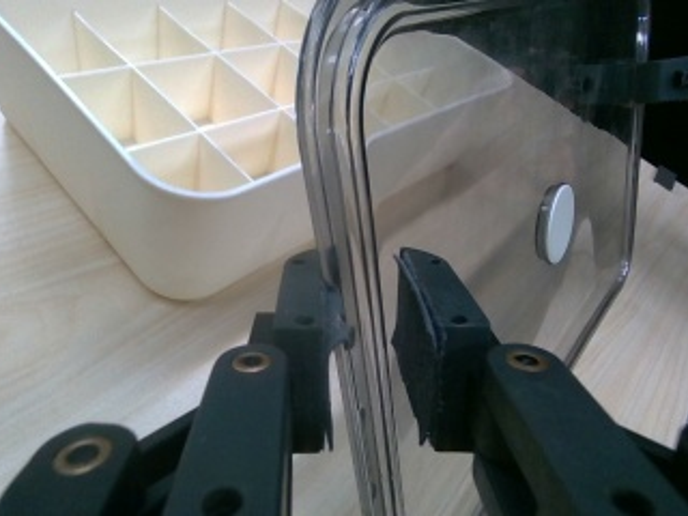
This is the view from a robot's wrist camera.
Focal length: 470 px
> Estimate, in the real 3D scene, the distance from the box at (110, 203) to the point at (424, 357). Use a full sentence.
The real-world distance between the box at (110, 203) and the point at (424, 357) is approximately 167 mm.
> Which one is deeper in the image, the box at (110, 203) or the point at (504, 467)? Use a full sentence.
Comparing how far the point at (504, 467) and the box at (110, 203) are from the camera, the farther is the box at (110, 203).
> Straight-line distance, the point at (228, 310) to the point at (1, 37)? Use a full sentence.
The real-world distance between the point at (228, 310) and the point at (1, 37) is approximately 161 mm.
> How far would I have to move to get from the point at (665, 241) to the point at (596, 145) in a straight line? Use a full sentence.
The distance from the point at (665, 241) to the point at (596, 145) is 198 mm.
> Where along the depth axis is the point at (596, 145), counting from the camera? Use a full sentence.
Measured from the camera, the point at (596, 145) is 283 mm away.
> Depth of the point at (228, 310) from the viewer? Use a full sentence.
The point at (228, 310) sits 229 mm from the camera.
